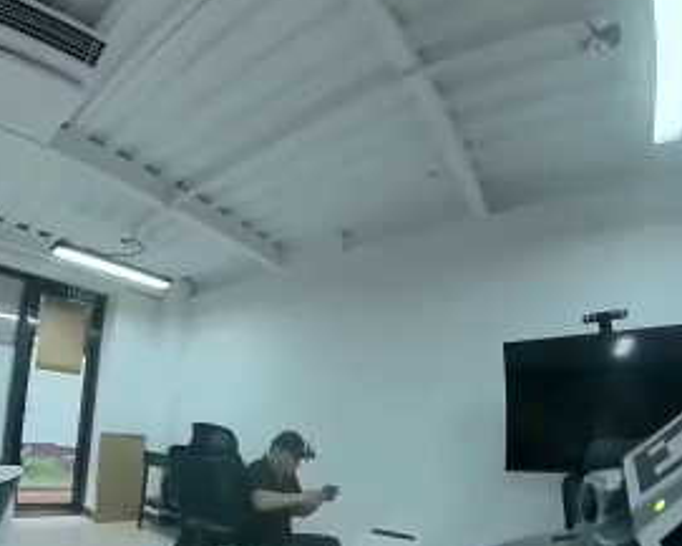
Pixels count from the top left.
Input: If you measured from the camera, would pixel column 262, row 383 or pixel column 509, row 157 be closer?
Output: pixel column 509, row 157
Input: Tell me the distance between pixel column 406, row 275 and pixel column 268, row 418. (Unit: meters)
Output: 3.48
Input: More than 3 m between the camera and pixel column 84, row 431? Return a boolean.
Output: true
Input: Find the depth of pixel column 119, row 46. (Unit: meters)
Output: 3.35
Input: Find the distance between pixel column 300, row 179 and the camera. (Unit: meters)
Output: 5.90
